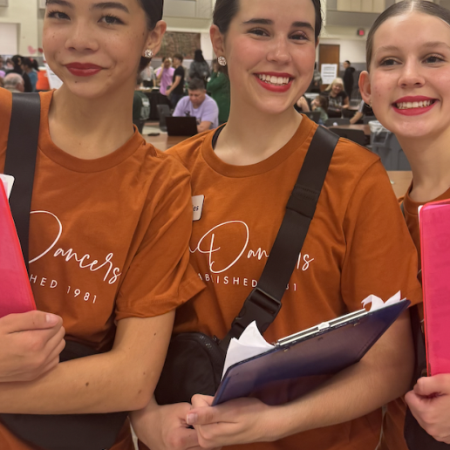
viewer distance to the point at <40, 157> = 1.3 metres
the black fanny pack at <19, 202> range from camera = 1.2 metres
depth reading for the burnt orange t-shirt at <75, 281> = 1.2 metres
